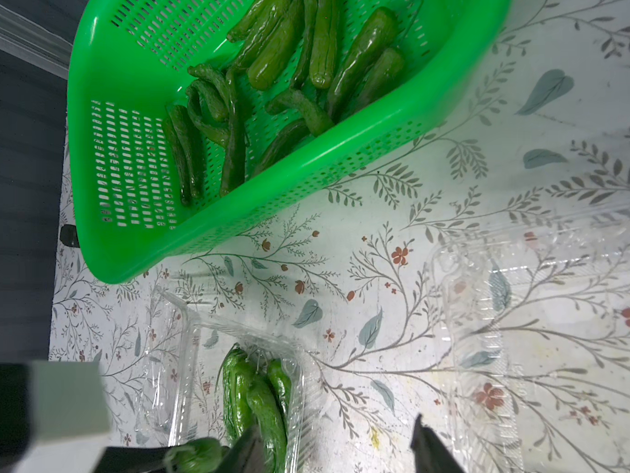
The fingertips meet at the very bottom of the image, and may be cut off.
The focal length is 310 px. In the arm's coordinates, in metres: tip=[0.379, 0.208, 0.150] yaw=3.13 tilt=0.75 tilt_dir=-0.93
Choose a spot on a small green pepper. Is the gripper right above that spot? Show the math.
Small green pepper: at (292, 98)
Going straight down, the gripper lands at: (442, 366)
Error right in the image ≈ -0.109 m
Error up in the image ≈ 0.201 m
Image right, in the arm's axes = (cos(yaw), sin(yaw)) = (cos(3.13), sin(3.13)) = (-1.000, 0.012)
Image up, in the arm's axes = (-sin(yaw), cos(yaw)) = (-0.012, -1.000)
Move = error right × image right + error up × image up = -0.109 × (-1.000, 0.012) + 0.201 × (-0.012, -1.000) = (0.107, -0.202) m
Goal = tip + move = (0.379, 0.208) + (0.107, -0.202) = (0.486, 0.006) m
Length of the move = √(0.107² + (-0.202)²) = 0.229 m
Lined up (within 0.02 m)? 0.229 ≥ 0.02, so no
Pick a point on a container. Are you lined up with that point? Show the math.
Container: at (179, 404)
Going straight down, the gripper lands at: (442, 366)
Error right in the image ≈ -0.297 m
Error up in the image ≈ -0.069 m
Image right, in the arm's axes = (cos(yaw), sin(yaw)) = (cos(3.13), sin(3.13)) = (-1.000, 0.012)
Image up, in the arm's axes = (-sin(yaw), cos(yaw)) = (-0.012, -1.000)
Move = error right × image right + error up × image up = -0.297 × (-1.000, 0.012) + (-0.069) × (-0.012, -1.000) = (0.298, 0.065) m
Goal = tip + move = (0.379, 0.208) + (0.298, 0.065) = (0.677, 0.273) m
Length of the move = √(0.298² + 0.065²) = 0.305 m
Lined up (within 0.02 m)? 0.305 ≥ 0.02, so no
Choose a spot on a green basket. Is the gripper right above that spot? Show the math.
Green basket: at (139, 41)
Going straight down, the gripper lands at: (442, 366)
Error right in the image ≈ -0.295 m
Error up in the image ≈ 0.302 m
Image right, in the arm's axes = (cos(yaw), sin(yaw)) = (cos(3.13), sin(3.13)) = (-1.000, 0.012)
Image up, in the arm's axes = (-sin(yaw), cos(yaw)) = (-0.012, -1.000)
Move = error right × image right + error up × image up = -0.295 × (-1.000, 0.012) + 0.302 × (-0.012, -1.000) = (0.291, -0.306) m
Goal = tip + move = (0.379, 0.208) + (0.291, -0.306) = (0.670, -0.098) m
Length of the move = √(0.291² + (-0.306)²) = 0.422 m
Lined up (within 0.02 m)? 0.422 ≥ 0.02, so no
